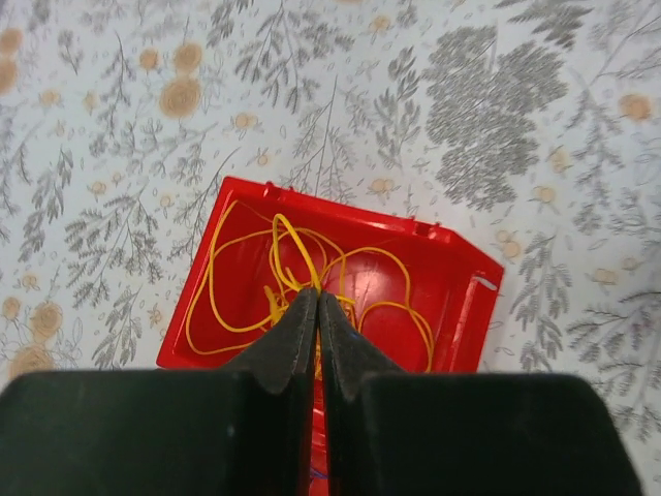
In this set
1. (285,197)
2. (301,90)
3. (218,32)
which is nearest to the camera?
(285,197)

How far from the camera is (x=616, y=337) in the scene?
0.868ft

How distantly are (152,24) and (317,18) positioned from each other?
0.526 feet

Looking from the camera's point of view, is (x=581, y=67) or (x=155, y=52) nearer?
(x=581, y=67)

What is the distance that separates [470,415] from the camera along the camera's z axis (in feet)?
0.10

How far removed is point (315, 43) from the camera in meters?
0.35

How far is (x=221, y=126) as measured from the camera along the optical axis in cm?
34.5

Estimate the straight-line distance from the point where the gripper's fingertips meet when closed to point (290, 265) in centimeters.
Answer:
15.9

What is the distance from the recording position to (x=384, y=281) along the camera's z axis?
293 millimetres

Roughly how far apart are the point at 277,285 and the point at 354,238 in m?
0.08

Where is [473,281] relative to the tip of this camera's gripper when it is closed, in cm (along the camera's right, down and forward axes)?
(9.2, 0.0, 9.4)

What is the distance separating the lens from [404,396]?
1.29 inches

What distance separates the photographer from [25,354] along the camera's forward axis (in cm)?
33.3

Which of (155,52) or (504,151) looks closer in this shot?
(504,151)

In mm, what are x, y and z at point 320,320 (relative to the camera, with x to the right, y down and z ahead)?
(0, 20, 115)

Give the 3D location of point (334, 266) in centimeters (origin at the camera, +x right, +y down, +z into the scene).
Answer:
(0.9, 1.1, 30.0)

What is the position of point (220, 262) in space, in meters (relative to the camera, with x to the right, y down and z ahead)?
(-0.062, 0.007, 0.246)

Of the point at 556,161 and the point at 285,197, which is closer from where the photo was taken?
the point at 285,197

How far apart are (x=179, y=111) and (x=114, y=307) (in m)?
0.18

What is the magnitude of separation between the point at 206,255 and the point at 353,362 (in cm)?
17.4

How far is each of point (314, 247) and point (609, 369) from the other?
21.3 cm

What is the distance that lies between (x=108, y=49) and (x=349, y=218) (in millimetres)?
320

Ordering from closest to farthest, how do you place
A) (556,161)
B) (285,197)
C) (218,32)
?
(285,197) → (556,161) → (218,32)

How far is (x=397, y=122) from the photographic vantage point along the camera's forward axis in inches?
12.59

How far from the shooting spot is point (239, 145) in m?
0.34

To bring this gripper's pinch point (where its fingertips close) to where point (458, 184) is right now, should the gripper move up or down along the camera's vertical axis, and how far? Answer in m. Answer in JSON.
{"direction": "up", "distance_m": 0.068}

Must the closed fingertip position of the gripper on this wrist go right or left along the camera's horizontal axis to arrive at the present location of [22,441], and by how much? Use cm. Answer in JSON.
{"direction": "left", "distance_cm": 2.2}
